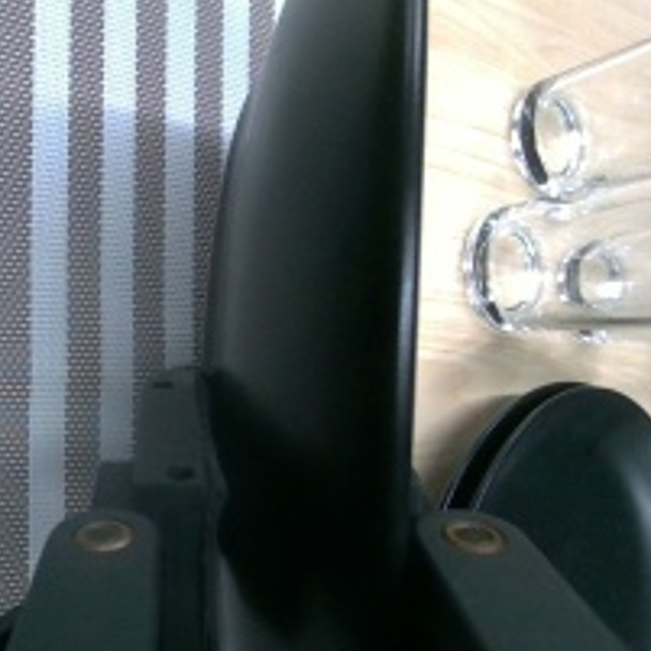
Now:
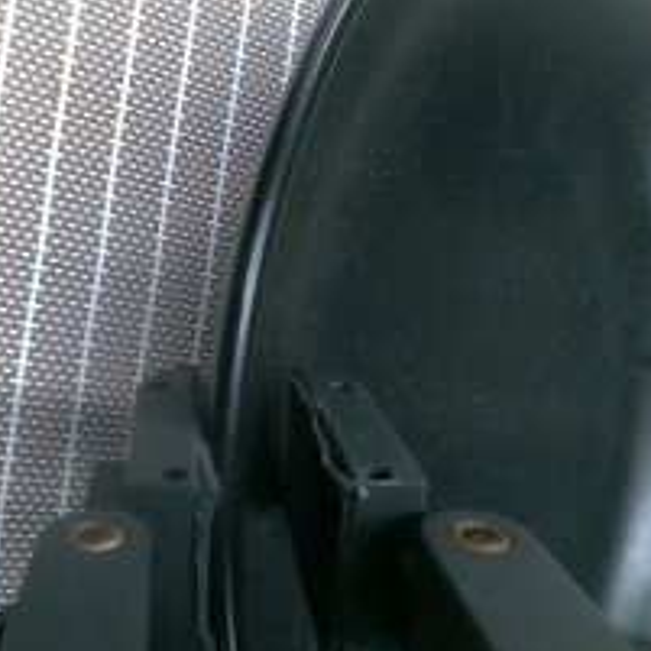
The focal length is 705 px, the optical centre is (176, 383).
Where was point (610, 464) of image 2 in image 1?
hidden
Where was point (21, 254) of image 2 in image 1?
out of view
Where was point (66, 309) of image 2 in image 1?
out of view
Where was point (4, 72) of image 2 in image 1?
out of view
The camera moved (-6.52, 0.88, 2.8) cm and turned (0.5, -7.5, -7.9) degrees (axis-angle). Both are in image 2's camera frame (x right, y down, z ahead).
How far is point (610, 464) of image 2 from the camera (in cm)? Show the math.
Match in image 1: hidden, so can't triangulate
Depth ≈ 19.9 cm
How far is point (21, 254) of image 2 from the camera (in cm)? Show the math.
Match in image 1: out of view, so can't triangulate
Depth ≈ 14.2 cm
